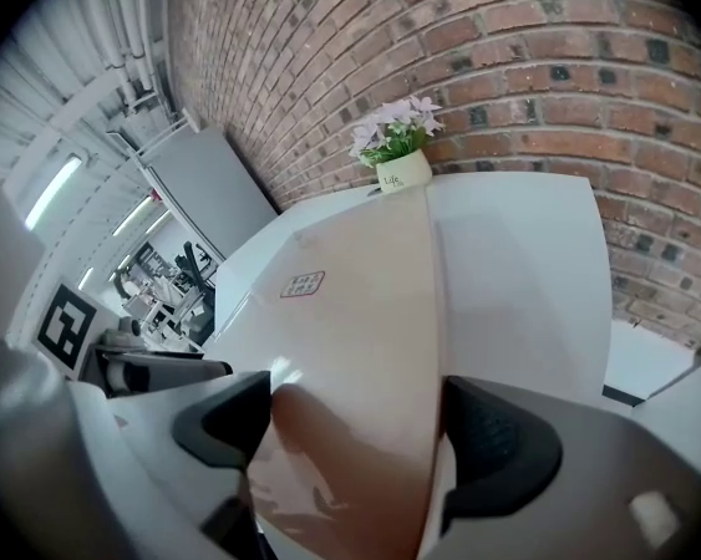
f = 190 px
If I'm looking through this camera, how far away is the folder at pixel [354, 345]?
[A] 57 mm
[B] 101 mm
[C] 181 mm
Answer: B
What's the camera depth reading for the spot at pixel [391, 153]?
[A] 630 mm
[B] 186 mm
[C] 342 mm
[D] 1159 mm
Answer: C
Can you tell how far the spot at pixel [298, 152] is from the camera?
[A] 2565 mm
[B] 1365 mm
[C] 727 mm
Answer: C
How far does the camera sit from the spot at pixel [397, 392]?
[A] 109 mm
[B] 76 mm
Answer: B
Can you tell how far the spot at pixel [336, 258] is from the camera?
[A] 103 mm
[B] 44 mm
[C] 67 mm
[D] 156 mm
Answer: D
